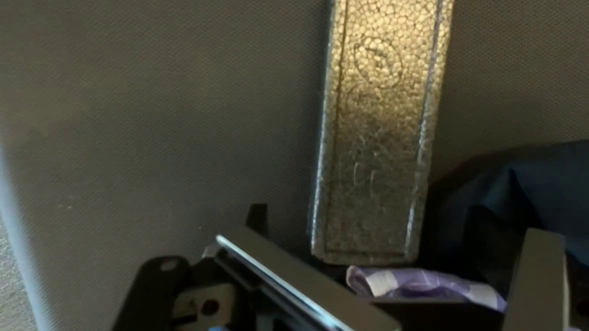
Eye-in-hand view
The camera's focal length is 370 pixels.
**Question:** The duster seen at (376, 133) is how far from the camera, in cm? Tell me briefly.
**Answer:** Close to 15.4 cm.

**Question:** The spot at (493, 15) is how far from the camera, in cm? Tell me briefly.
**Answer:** Close to 16.3 cm.

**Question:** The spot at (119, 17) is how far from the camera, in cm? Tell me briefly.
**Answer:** Close to 16.8 cm.

